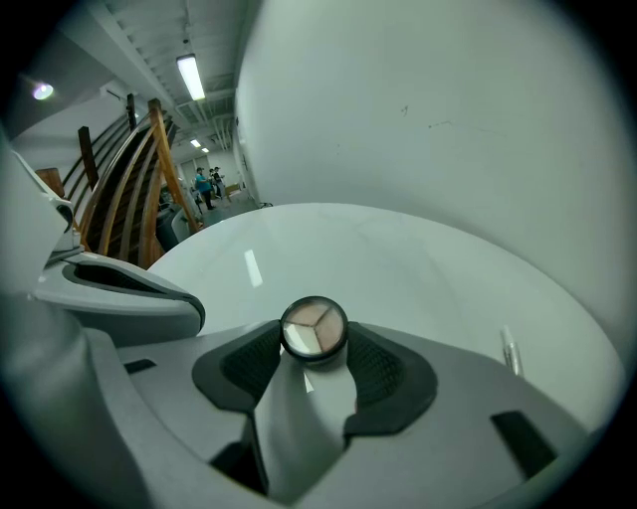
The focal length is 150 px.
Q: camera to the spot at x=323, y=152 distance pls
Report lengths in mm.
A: 515 millimetres
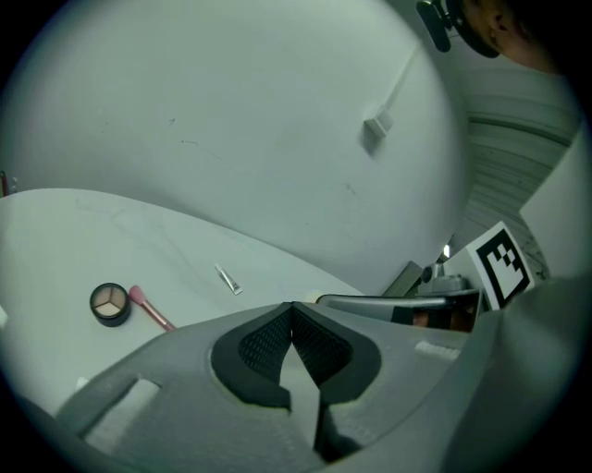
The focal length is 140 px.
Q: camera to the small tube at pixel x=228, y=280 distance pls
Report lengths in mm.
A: 237 millimetres
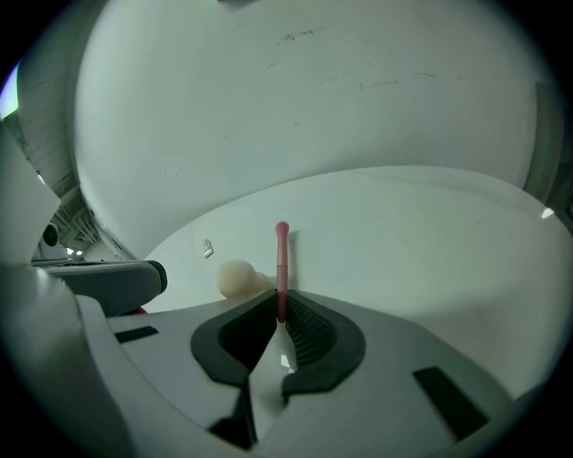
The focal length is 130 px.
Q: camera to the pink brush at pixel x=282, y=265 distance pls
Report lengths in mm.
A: 128 millimetres
